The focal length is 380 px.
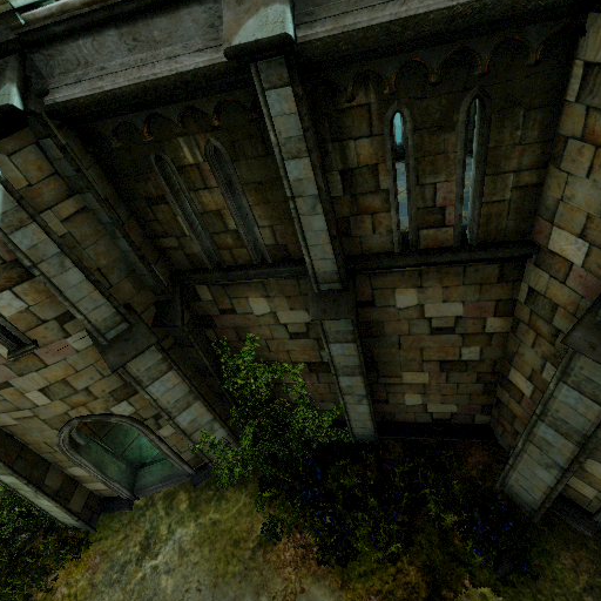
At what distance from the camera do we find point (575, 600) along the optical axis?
762 centimetres

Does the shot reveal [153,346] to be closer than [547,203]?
No

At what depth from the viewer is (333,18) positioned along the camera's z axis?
405 cm

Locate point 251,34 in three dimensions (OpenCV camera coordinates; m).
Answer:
(-0.50, -2.76, 3.80)

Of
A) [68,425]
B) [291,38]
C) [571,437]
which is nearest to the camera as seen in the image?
[291,38]

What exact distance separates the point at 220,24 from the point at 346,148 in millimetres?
2194

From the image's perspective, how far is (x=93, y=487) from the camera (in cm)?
1061

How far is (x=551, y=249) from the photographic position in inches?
226

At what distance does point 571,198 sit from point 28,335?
8970mm

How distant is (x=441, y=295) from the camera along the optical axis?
713 cm

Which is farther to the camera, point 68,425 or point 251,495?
point 251,495

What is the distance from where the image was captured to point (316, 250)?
6.32 meters

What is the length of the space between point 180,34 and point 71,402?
731 cm

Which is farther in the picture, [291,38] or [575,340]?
[575,340]

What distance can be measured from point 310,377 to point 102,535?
732 centimetres

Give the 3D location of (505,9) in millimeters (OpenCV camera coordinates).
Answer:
(2081, -2953, 3685)

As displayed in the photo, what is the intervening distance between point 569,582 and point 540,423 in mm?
3794

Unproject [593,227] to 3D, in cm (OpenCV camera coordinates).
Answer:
(388, -98, 491)

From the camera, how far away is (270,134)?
16.0 ft

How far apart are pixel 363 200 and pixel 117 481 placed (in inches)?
390

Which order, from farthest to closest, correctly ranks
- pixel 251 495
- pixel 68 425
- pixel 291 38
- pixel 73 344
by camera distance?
pixel 251 495, pixel 68 425, pixel 73 344, pixel 291 38

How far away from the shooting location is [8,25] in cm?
446

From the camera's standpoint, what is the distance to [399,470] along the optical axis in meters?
9.63
